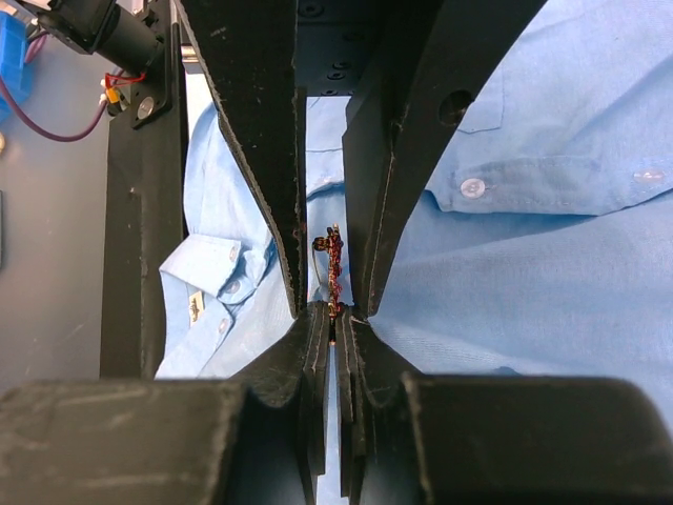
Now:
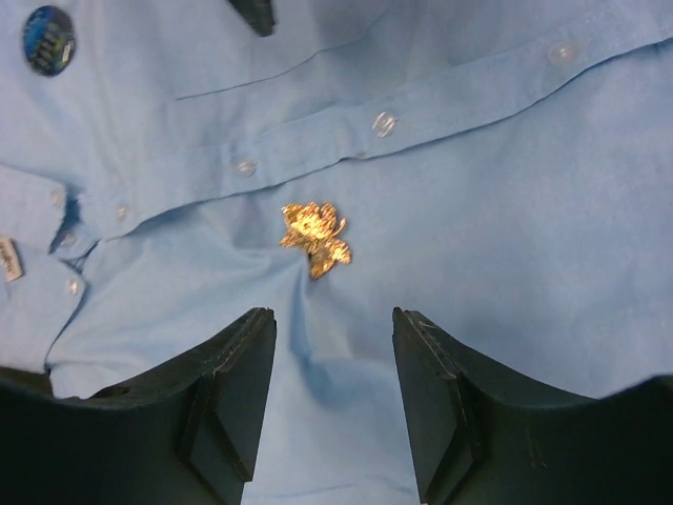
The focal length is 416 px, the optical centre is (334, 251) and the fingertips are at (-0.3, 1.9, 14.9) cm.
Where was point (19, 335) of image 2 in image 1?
[181, 366]
